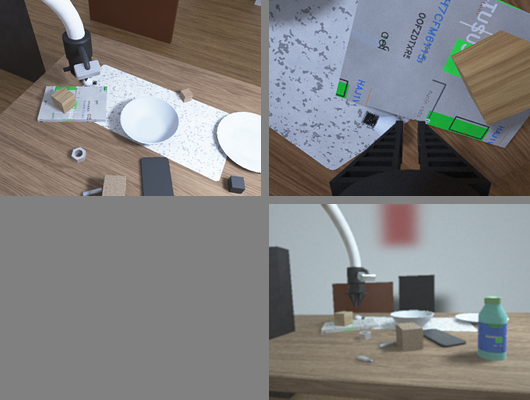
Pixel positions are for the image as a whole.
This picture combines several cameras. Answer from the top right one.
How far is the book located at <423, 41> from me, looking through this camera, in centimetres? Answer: 15.9 cm.
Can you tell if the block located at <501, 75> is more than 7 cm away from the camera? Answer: yep
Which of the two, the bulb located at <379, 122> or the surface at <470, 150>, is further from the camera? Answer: Probably the surface at <470, 150>.
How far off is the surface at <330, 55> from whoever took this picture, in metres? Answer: The camera is 0.182 m from the surface at <330, 55>.
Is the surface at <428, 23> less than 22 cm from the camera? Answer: yep
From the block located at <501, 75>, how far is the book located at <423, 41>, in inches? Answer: Approximately 2.7 in.
